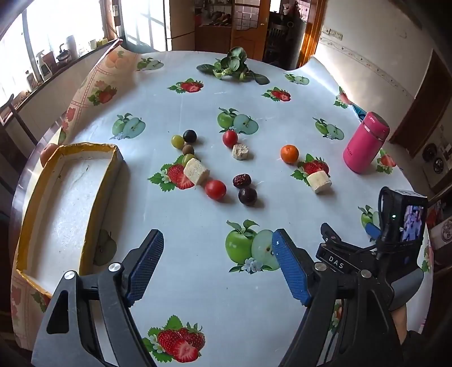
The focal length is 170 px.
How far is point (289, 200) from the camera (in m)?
0.269
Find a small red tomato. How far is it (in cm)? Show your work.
Position in the image: (215, 189)
Edge pixels: (207, 181), (223, 196)
Span in the image = √((223 − 207)² + (196 − 181)²) = 22 px
True span ≈ 3.2 cm
Depth = focal length × true span / span in the image = 170 × 3.2 / 22 = 24.7 cm
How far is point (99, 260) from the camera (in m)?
0.203
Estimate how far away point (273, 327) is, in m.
0.160
